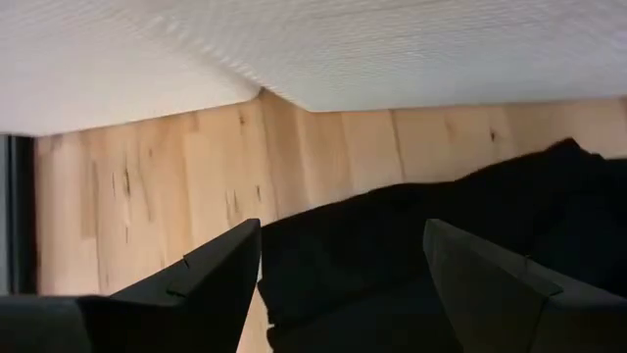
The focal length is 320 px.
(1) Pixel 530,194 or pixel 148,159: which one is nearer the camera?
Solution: Pixel 530,194
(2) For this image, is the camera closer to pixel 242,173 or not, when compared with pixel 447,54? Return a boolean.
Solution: False
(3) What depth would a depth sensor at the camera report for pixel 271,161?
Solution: 12.4 in
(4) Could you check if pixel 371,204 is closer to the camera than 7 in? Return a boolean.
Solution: False
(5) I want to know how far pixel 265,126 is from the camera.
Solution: 12.7 in
